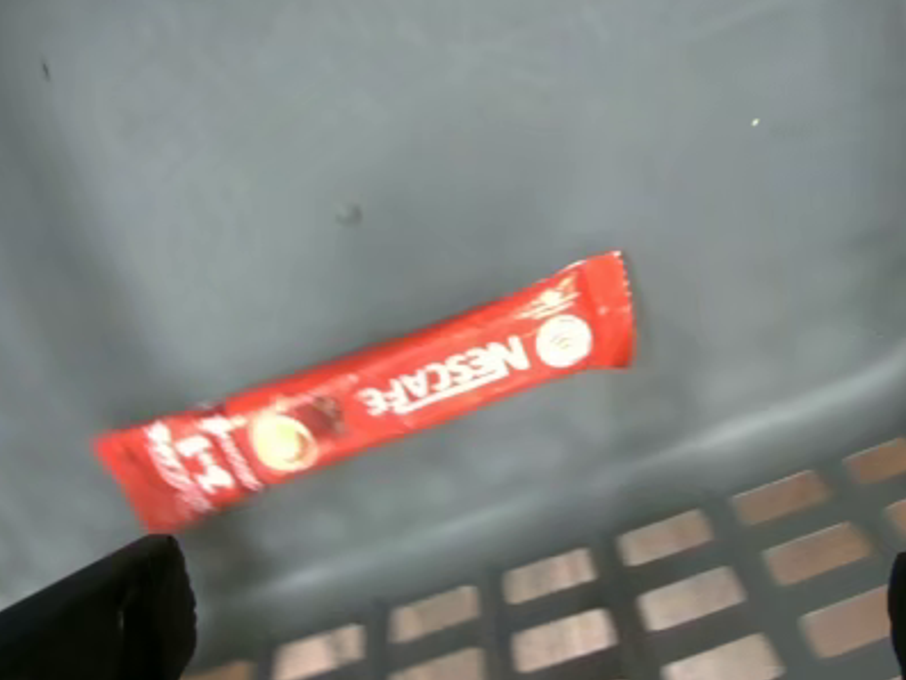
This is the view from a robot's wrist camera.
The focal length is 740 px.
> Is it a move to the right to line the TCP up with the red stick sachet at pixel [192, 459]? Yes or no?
No.
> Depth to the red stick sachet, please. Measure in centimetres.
21.4 centimeters.
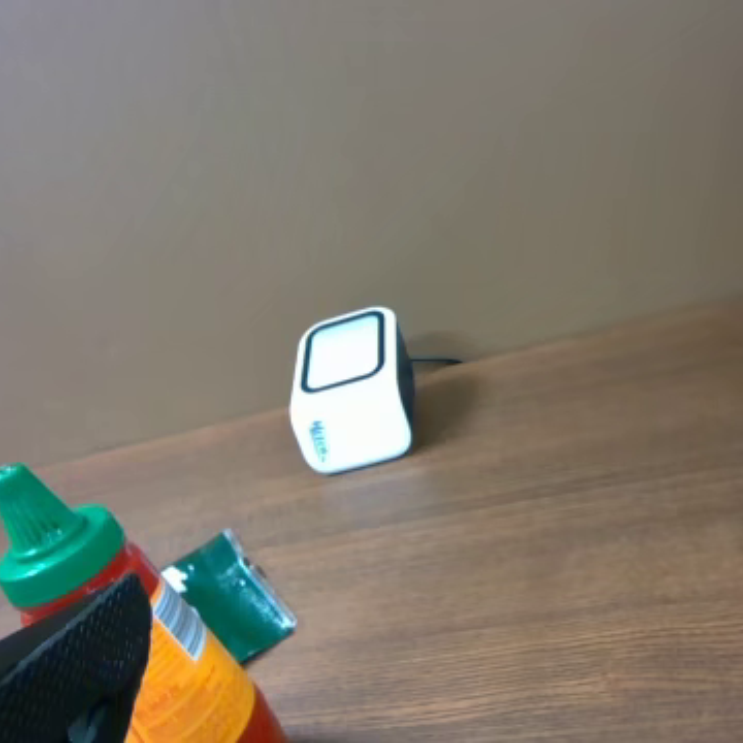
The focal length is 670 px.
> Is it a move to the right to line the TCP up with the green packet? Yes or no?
No.
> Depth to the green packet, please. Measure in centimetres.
43.5 centimeters.
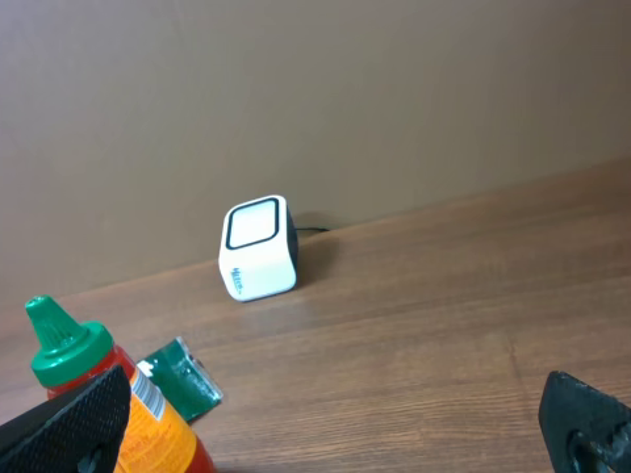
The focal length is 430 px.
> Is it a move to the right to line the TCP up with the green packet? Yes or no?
No.
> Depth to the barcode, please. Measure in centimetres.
24.1 centimeters.
